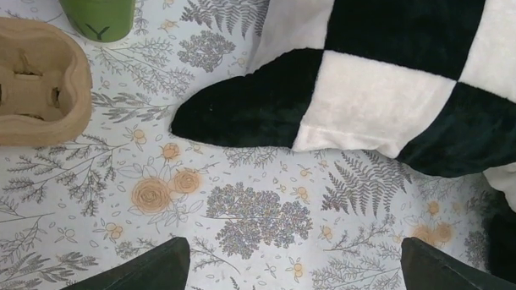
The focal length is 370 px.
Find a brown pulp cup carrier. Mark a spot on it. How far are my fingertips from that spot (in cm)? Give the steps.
Where the fingertips would meet: pixel (296, 240), depth ~ 14.9 cm
Brown pulp cup carrier: pixel (14, 63), depth ~ 33.4 cm
Ahead = object depth - fingertip depth = 33.4 - 14.9 = 18.5 cm
Right of the fingertips ~ -26.5 cm
Down from the fingertips ~ -14.1 cm
Distance = sqrt(ahead**2 + right**2 + down**2) = sqrt(18.5**2 + (-26.5)**2 + (-14.1)**2) = 35.3 cm
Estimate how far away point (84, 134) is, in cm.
38.4
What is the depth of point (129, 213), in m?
0.384
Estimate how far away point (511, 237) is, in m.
0.521
